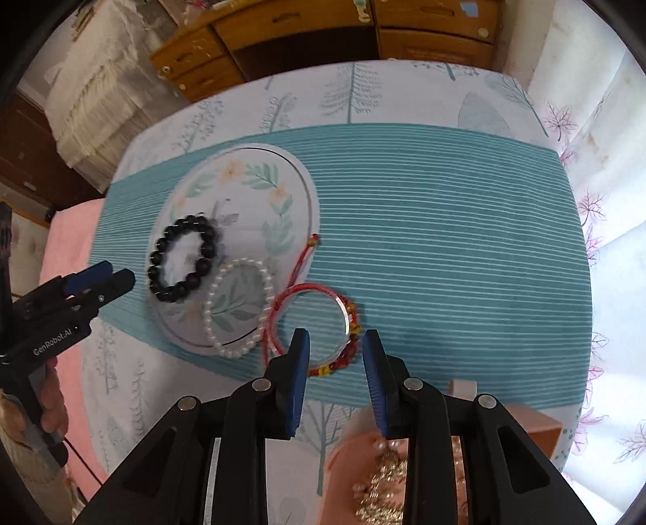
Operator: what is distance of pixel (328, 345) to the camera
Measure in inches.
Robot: Depth: 6.3 in.
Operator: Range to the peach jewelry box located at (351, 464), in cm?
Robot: It's about 13.0 cm away.
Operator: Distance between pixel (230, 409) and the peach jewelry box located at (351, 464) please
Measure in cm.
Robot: Somewhere around 11.7 cm.
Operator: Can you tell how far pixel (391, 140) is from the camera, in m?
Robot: Its depth is about 0.183 m.
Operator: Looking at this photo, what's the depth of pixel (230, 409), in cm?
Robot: It's about 6.2 cm away.
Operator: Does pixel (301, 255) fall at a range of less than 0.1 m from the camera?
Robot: no
